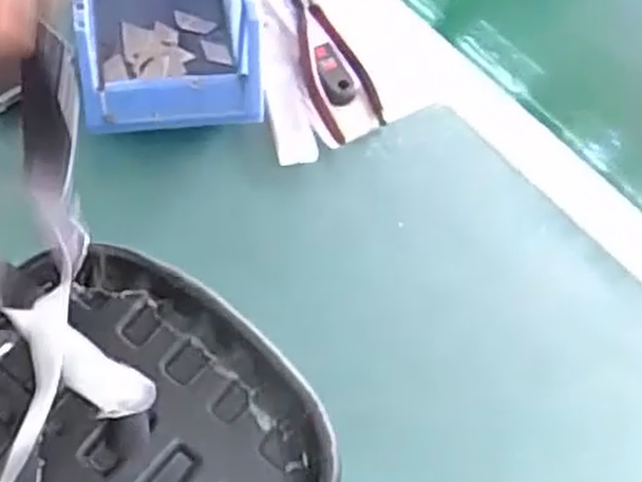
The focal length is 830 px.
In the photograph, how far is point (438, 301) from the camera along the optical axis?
54.3 cm

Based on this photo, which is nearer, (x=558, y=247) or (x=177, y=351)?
(x=177, y=351)

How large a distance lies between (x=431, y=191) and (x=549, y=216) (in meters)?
0.080

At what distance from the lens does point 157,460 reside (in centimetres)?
37.3

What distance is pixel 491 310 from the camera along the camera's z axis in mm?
544

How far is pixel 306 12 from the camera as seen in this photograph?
2.051 feet

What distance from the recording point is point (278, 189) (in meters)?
0.568

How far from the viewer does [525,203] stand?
1.904 feet

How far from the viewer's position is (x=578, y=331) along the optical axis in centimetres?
54.3

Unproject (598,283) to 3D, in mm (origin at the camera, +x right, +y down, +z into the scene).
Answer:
(177, 28, 560)

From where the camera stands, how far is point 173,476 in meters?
0.375

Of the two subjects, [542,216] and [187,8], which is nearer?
[542,216]

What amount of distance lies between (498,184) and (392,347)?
14.1cm

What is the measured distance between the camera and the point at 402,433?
0.511 meters

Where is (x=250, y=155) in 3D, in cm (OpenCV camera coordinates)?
(-5.0, -6.0, 58.1)

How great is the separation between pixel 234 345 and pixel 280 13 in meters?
0.318

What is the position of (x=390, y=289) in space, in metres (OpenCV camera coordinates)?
(0.044, 0.031, 0.544)

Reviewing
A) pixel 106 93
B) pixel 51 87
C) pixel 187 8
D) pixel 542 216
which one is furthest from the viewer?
pixel 187 8

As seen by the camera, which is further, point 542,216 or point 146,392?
point 542,216

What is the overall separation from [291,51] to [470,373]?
0.267 m

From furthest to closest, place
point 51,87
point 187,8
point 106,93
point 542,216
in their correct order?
point 187,8
point 542,216
point 106,93
point 51,87

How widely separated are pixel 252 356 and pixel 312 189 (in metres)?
0.200

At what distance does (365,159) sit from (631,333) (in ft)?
0.665
